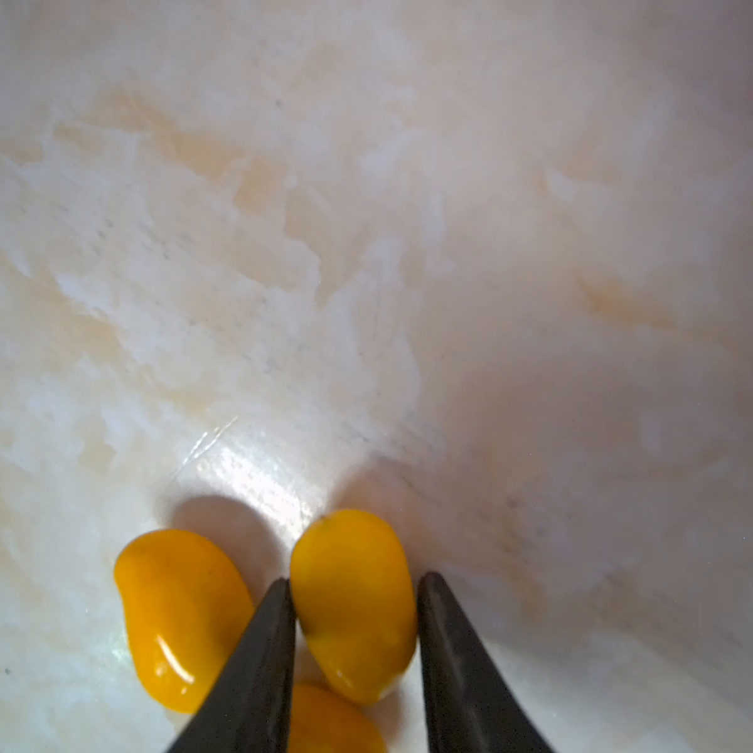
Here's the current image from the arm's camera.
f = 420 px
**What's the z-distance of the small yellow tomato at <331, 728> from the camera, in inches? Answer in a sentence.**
The distance between the lens and the small yellow tomato at <331, 728> is 3.5 in.

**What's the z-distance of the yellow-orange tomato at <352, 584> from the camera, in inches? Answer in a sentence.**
The distance between the lens and the yellow-orange tomato at <352, 584> is 3.3 in.

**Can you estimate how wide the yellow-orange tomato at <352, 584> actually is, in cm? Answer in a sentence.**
The estimated width of the yellow-orange tomato at <352, 584> is 2.4 cm.

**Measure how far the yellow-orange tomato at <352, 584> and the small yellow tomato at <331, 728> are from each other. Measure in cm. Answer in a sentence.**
The vector from the yellow-orange tomato at <352, 584> to the small yellow tomato at <331, 728> has a length of 3.2 cm.

